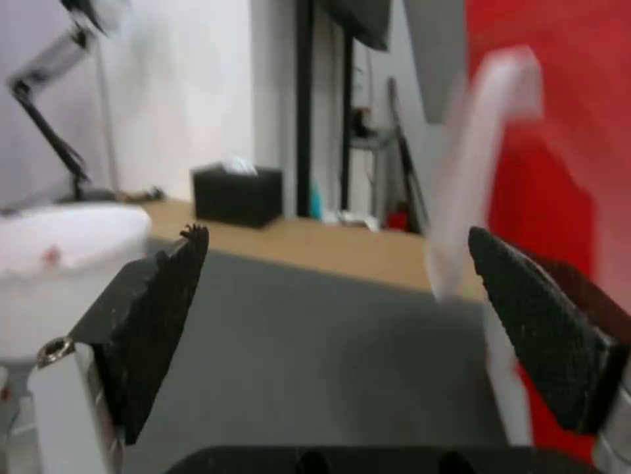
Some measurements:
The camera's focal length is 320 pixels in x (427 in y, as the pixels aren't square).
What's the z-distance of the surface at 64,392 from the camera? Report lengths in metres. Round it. 0.06 metres
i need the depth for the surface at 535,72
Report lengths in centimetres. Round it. 16 centimetres
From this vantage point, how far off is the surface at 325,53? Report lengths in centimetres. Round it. 136 centimetres
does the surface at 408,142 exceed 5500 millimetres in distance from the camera no
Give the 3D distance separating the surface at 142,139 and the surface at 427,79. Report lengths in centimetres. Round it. 148 centimetres
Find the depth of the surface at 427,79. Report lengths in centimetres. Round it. 179 centimetres
